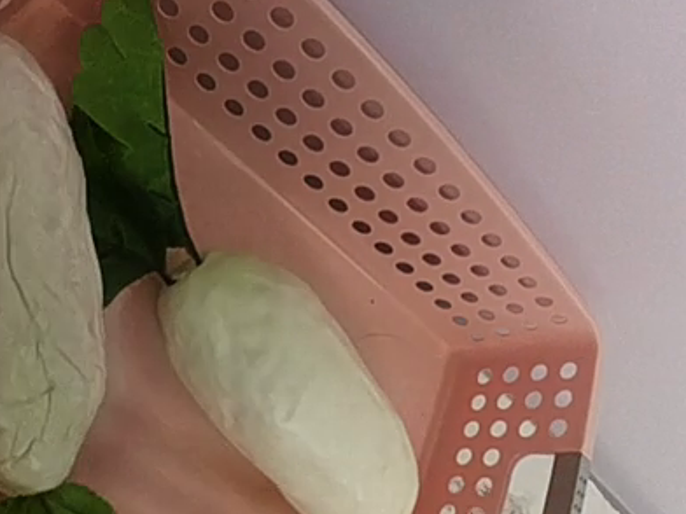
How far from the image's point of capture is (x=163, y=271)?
196mm

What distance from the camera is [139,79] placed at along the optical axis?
182 millimetres

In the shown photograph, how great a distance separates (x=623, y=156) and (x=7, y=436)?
0.226 metres

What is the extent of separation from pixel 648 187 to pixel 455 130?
8.3cm

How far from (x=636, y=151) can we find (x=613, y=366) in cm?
15.5

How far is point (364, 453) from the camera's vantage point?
7.42 inches

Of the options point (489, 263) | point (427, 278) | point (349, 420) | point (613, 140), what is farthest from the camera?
point (427, 278)

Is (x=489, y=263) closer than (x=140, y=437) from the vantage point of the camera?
No

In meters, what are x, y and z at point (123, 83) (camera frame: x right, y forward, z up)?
(-0.072, 0.180, 0.058)

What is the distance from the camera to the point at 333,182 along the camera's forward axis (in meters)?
0.235

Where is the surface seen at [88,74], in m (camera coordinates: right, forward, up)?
(-0.083, 0.175, 0.060)

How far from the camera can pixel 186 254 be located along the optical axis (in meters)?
0.202

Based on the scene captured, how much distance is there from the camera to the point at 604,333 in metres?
0.294

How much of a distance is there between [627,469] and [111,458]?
39.1 centimetres

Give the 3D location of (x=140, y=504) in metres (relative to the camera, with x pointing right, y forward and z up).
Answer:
(-0.070, 0.182, -0.084)

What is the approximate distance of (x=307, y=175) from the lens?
0.236 m

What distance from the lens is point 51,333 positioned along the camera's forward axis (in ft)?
0.436

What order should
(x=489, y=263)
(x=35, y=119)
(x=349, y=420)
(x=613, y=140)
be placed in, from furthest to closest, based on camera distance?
(x=489, y=263), (x=613, y=140), (x=349, y=420), (x=35, y=119)

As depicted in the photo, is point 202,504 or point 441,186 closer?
point 202,504

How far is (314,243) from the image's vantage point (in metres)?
0.258

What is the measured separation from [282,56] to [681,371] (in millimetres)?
272

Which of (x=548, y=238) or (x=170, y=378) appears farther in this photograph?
(x=548, y=238)

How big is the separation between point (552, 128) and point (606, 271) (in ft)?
0.280
